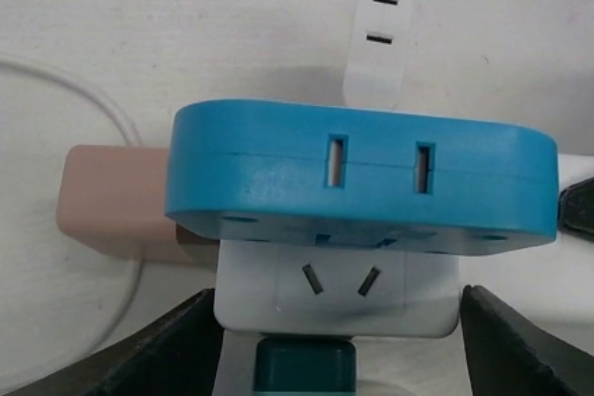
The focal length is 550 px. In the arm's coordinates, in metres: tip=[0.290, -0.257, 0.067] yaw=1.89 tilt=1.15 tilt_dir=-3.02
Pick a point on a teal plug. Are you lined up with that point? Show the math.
Teal plug: pixel (304, 377)
Where the gripper would land if lowered vertically: (344, 300)
Gap right in the image ≈ -0.015 m
Gap up in the image ≈ -0.019 m
Image right, in the arm's axes = (cos(yaw), sin(yaw)) = (cos(1.89), sin(1.89)) = (-0.314, 0.949)
Image up, in the arm's axes = (-sin(yaw), cos(yaw)) = (-0.949, -0.314)
Move = gap right * image right + gap up * image up = -0.015 * (-0.314, 0.949) + (-0.019) * (-0.949, -0.314) = (0.023, -0.008) m
Goal = tip + move = (0.290, -0.257) + (0.023, -0.008) = (0.313, -0.265) m
Length of the move = sqrt(0.023^2 + (-0.008)^2) = 0.024 m
Lined up (within 0.02 m)? 0.024 >= 0.02, so no
